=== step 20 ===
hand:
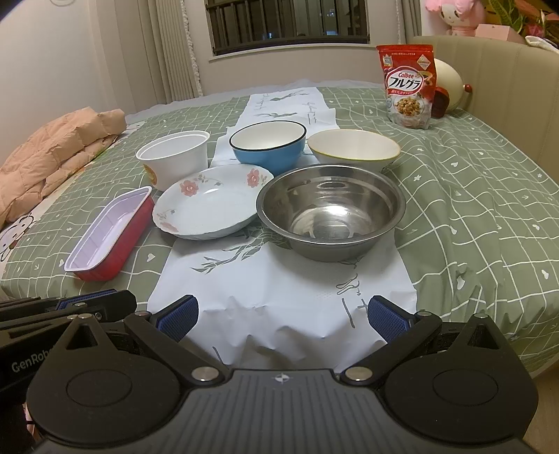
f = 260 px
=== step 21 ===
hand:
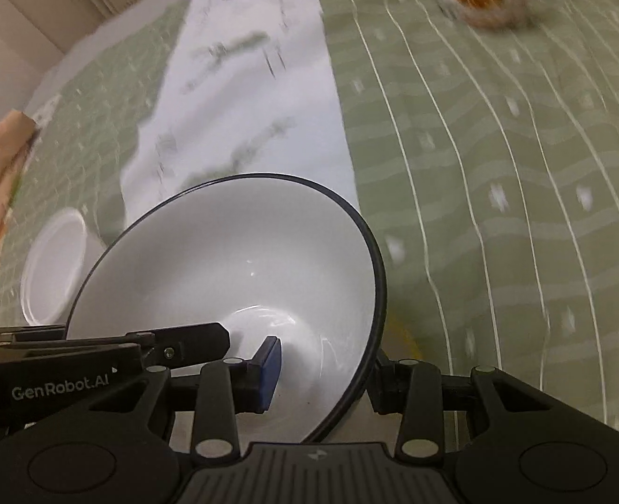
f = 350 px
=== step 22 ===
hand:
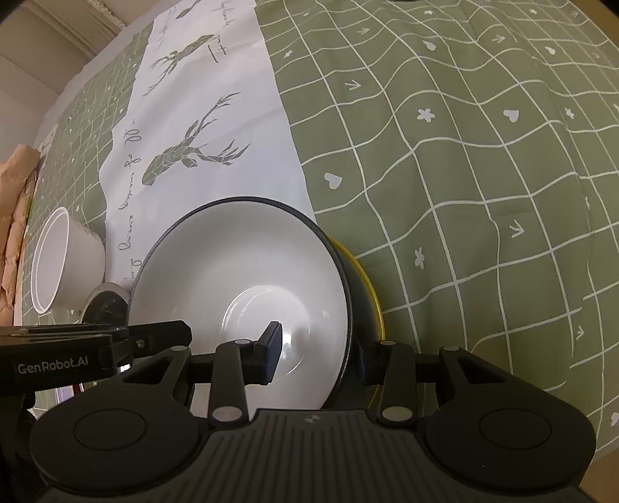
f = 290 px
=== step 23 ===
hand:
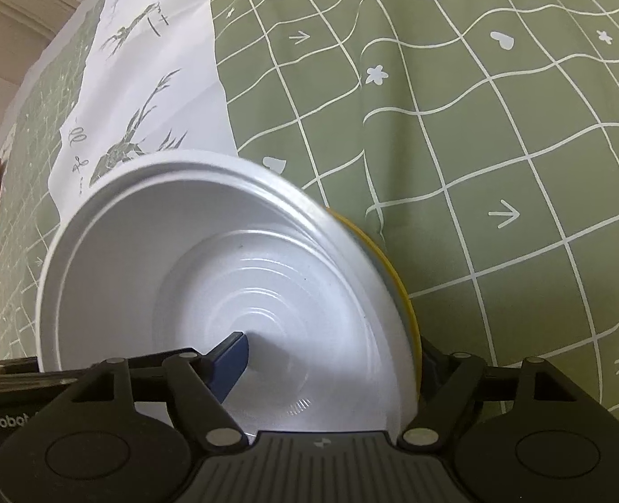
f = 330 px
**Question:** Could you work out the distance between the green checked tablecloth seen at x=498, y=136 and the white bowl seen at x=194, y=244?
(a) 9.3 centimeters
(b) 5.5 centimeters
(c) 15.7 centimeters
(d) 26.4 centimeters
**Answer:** c

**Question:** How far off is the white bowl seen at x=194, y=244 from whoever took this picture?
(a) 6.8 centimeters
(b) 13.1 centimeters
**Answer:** b

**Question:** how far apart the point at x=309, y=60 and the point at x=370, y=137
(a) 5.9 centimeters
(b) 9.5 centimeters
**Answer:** b

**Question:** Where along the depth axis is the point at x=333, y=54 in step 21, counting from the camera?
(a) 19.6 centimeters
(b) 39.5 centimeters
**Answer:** b

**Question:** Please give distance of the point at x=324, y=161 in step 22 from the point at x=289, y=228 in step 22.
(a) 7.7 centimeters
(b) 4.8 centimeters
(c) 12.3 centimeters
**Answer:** c

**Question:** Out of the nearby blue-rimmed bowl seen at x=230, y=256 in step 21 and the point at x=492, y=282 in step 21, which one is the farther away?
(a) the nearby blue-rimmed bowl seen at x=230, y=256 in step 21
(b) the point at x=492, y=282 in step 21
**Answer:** b

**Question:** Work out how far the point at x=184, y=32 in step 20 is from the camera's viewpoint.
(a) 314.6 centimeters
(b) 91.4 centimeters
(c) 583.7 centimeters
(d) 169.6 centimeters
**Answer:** d

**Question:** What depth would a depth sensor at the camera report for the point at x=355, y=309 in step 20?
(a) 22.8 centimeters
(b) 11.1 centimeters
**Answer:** a

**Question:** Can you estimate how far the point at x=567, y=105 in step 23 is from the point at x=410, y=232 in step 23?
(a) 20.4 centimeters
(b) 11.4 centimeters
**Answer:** b

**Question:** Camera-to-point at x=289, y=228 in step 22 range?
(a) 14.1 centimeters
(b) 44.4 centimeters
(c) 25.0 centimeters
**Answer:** a

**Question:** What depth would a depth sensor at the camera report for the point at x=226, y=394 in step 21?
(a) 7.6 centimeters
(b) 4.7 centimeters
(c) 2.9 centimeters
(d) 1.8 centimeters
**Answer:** a

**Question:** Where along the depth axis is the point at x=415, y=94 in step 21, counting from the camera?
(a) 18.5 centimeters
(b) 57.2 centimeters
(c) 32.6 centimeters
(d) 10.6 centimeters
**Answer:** c

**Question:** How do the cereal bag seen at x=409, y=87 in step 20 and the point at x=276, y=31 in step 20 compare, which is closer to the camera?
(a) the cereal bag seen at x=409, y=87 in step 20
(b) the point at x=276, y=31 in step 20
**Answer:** a

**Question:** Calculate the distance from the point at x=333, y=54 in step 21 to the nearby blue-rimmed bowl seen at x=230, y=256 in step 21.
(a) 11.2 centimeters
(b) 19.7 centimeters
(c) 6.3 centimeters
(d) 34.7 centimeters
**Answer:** d

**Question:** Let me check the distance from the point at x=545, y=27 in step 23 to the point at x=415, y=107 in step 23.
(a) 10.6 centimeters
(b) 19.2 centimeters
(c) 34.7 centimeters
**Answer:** a

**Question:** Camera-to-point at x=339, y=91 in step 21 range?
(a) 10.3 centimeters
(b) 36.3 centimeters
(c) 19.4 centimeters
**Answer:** b

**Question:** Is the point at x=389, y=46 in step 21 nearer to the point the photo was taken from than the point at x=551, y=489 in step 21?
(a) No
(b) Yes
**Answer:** a

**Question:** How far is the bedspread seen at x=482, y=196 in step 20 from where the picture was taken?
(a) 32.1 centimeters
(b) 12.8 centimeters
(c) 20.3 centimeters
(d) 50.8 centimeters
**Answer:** a

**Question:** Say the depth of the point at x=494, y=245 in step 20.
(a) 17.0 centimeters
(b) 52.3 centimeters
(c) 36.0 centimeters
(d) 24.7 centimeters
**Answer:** d

